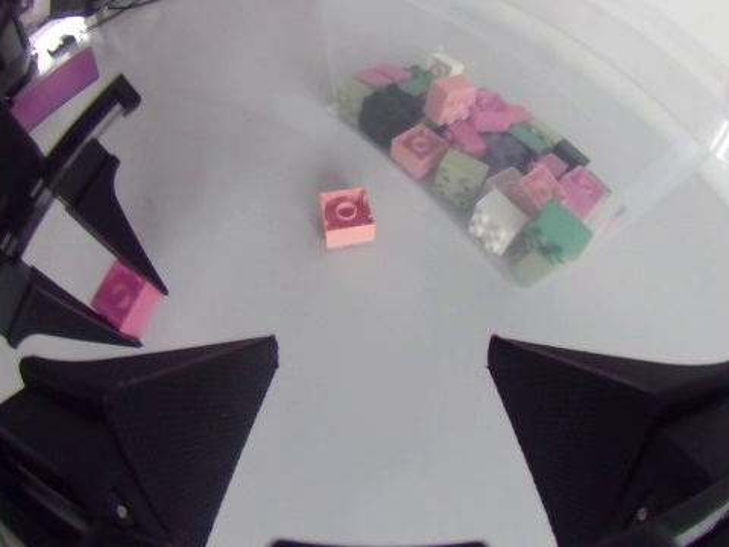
The orange brick at pixel <348, 216> or the magenta brick at pixel <126, 297>, farther from camera?

The orange brick.

When you look at this picture and think about how far things are from the camera, which would you say is nearer, pixel <634, 157> or pixel <343, 515>?

Pixel <634, 157>.

Depth-wise, how much farther is pixel <210, 25> than pixel <356, 292> (cm)?

About 18.4 cm.

Is pixel <457, 380> nearer than 10 cm to the camera or not? Write 1 for yes and 0 for no.

0

